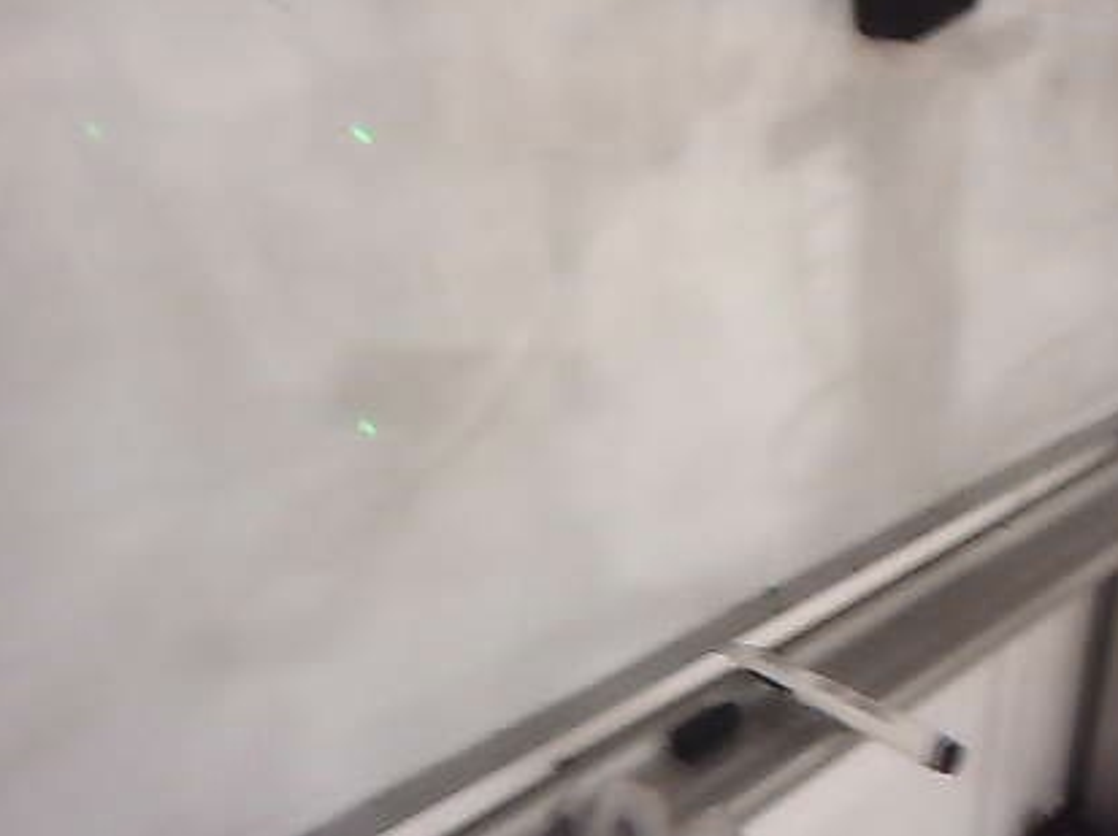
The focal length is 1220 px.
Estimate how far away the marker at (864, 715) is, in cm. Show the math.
Physical size ≈ 12.0 cm
Endpoints: (722, 647), (959, 761)
Apparent size = √((959 - 722)² + (761 - 647)²) = 263 px
Distance from the camera = focal length · physical size / apparent size = 1220 · 12.0 / 263 = 55.7 cm
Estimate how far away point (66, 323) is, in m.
0.328
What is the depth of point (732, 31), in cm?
45.8
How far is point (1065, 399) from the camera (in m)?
0.767
